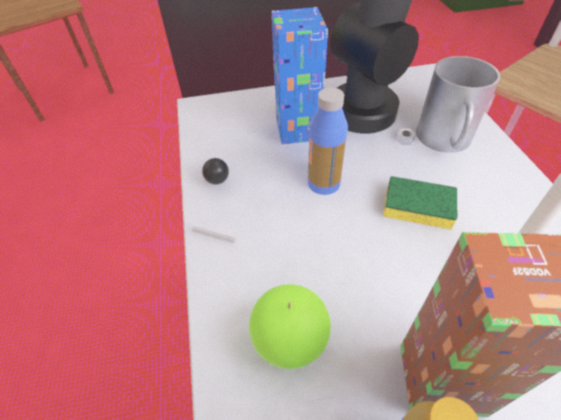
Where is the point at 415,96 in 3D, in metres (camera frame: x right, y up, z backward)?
(0.250, 0.210, -0.710)

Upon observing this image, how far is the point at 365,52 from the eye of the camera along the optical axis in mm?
545

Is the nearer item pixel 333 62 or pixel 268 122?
pixel 268 122

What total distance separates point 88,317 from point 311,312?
114.9 centimetres

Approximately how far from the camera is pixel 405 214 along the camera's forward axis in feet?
1.667

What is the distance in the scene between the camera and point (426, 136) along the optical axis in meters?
0.609

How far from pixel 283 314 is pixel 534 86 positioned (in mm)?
1318

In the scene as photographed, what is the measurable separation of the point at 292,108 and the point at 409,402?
41.3 cm

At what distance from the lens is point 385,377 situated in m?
0.389

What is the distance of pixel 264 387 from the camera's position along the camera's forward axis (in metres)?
0.386

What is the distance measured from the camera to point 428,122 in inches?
23.35

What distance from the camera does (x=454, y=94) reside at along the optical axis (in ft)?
1.757

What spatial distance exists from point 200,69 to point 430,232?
0.658m

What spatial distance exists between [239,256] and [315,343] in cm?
17.1

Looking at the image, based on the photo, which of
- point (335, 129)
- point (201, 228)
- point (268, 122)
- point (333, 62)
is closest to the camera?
point (335, 129)

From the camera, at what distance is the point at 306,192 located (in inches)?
22.05

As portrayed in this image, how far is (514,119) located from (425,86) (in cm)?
119.7

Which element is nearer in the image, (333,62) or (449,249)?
(449,249)

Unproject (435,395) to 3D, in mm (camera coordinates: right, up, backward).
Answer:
(128, -154, -319)

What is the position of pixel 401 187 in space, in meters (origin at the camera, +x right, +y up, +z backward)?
(0.166, 0.031, -0.525)

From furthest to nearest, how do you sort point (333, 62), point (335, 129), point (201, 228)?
point (333, 62) → point (201, 228) → point (335, 129)

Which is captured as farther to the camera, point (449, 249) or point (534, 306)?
point (449, 249)

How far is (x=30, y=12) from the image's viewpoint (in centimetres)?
175.5
